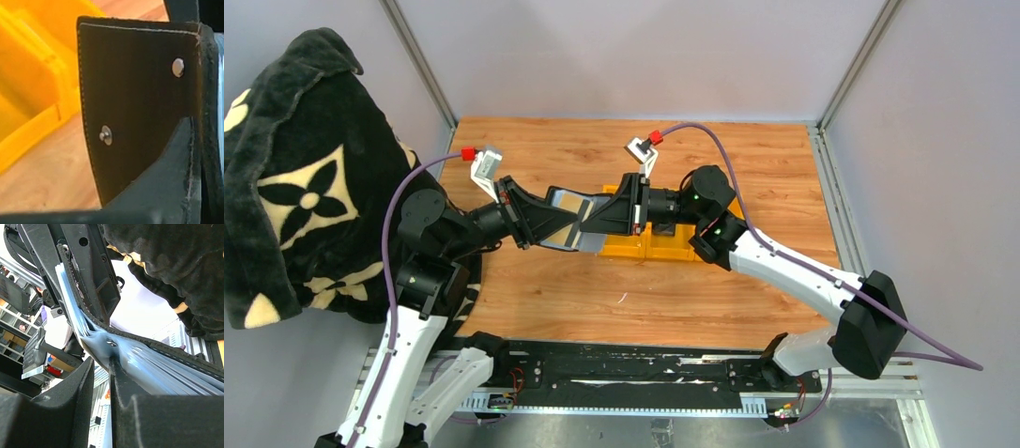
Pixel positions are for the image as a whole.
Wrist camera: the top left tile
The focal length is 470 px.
point (38, 81)/point (135, 137) closer to camera ... point (135, 137)
point (190, 116) observed depth ... 6 inches
point (184, 73) distance to camera ... 6 inches
point (16, 0) distance from viewpoint ... 25 inches
point (106, 93) depth from viewpoint ... 8 inches
